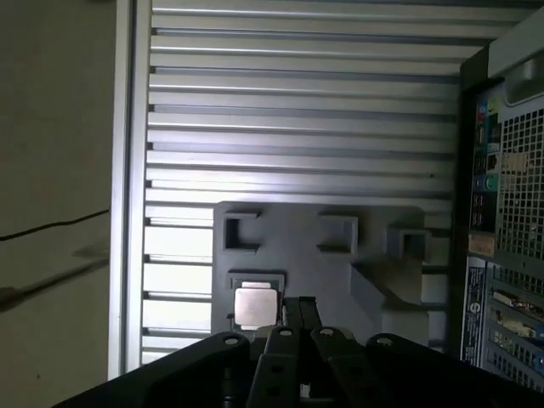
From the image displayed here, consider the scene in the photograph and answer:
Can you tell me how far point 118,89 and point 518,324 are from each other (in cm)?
43.6

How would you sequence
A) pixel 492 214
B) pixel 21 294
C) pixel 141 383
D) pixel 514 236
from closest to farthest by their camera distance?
pixel 141 383
pixel 514 236
pixel 492 214
pixel 21 294

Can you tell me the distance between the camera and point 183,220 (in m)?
0.36

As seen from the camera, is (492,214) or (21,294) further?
(21,294)

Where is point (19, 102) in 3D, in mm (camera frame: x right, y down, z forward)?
(-904, -377, 1183)

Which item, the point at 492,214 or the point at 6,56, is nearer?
the point at 492,214

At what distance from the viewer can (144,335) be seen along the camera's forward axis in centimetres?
36.1

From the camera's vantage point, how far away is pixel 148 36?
351 mm

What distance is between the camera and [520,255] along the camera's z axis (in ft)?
0.85

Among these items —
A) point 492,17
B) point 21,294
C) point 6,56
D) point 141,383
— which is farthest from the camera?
point 6,56

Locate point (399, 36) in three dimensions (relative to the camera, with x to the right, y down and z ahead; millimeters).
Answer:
(132, -178, 345)

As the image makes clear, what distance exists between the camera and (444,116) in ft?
1.14

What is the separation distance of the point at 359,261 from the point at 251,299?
0.12 meters

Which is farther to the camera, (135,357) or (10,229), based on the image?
(10,229)

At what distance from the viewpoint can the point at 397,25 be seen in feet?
1.13

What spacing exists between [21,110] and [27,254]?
0.52 meters

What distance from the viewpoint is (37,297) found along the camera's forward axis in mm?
1205

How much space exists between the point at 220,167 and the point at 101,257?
1029mm

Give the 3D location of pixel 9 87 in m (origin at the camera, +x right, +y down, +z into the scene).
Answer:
(-0.935, -0.430, 1.182)

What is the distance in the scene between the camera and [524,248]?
25.6 centimetres

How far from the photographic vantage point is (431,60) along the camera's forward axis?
0.34m

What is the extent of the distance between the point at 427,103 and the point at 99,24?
1.24 metres

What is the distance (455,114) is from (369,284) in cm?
20.5
